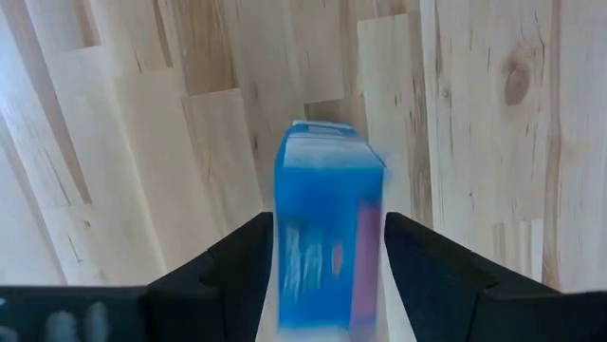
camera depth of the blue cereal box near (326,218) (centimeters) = 11
